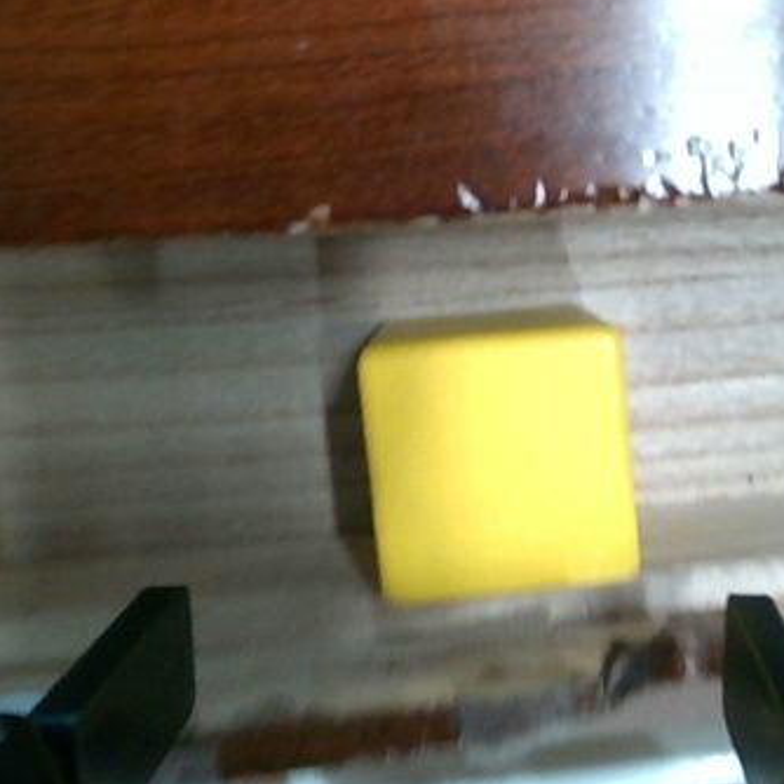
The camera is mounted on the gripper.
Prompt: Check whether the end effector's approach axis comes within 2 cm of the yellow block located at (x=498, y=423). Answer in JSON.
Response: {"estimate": false}

